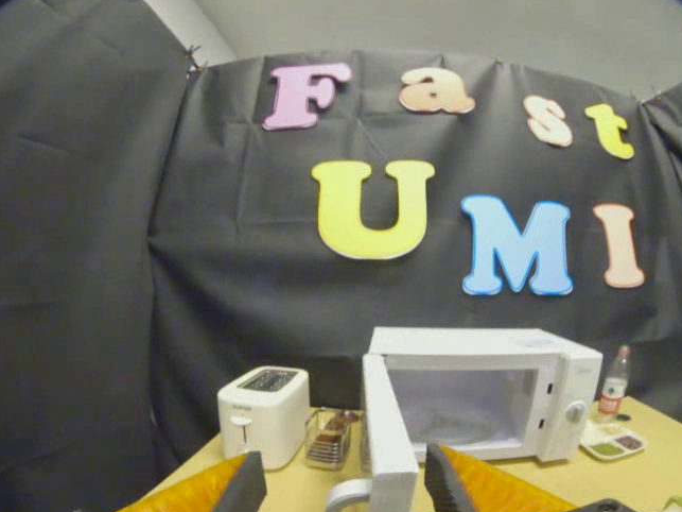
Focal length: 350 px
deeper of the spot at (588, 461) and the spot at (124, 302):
The spot at (124, 302)
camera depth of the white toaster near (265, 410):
51.3 cm
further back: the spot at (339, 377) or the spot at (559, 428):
The spot at (339, 377)
